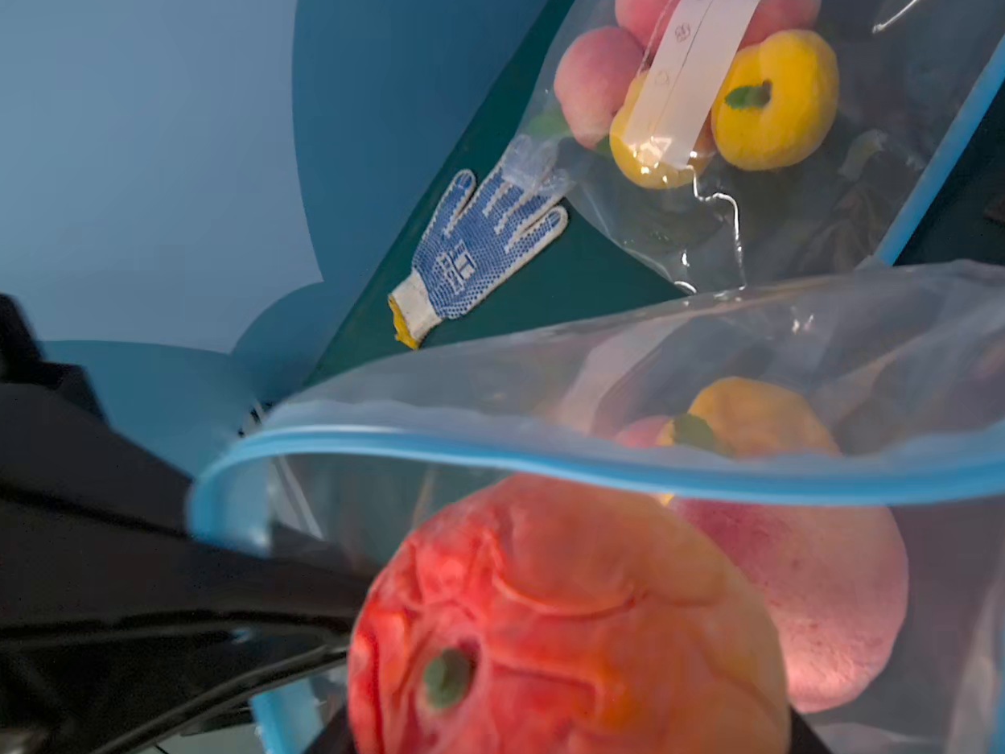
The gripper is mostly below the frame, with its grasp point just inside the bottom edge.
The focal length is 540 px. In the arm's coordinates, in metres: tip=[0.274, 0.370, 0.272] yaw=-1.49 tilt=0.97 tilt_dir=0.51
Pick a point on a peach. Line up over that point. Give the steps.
Peach: pixel (567, 629)
Going straight down, the gripper lands at: (548, 725)
Error right in the picture: about 0.019 m
Error up in the picture: about 0.013 m
Picture right, in the arm's axes = (cos(yaw), sin(yaw)) = (cos(-1.49), sin(-1.49)) = (0.081, -0.997)
Picture up, in the arm's axes = (-sin(yaw), cos(yaw)) = (0.997, 0.081)
Move = error right * picture right + error up * picture up = 0.019 * (0.081, -0.997) + 0.013 * (0.997, 0.081) = (0.014, -0.018) m
Goal = tip + move = (0.274, 0.370) + (0.014, -0.018) = (0.288, 0.352) m
Length of the move = sqrt(0.014^2 + (-0.018)^2) = 0.023 m
Already lined up (within 0.02 m)? 0.023 >= 0.02, so no
